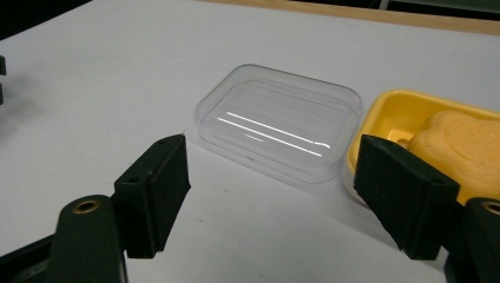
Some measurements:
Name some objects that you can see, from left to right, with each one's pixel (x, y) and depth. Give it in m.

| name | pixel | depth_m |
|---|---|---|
| clear plastic lid | [284, 126] | 0.227 |
| yellow plastic container | [397, 116] | 0.197 |
| orange sponge | [462, 146] | 0.139 |

